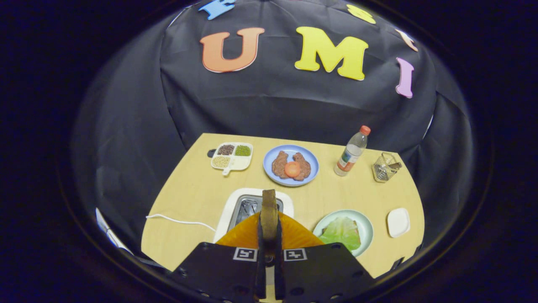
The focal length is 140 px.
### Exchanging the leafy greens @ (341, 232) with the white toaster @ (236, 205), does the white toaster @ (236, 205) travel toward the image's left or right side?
right

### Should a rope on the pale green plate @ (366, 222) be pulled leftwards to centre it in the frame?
yes

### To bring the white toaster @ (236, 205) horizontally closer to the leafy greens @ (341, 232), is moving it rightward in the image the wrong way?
no

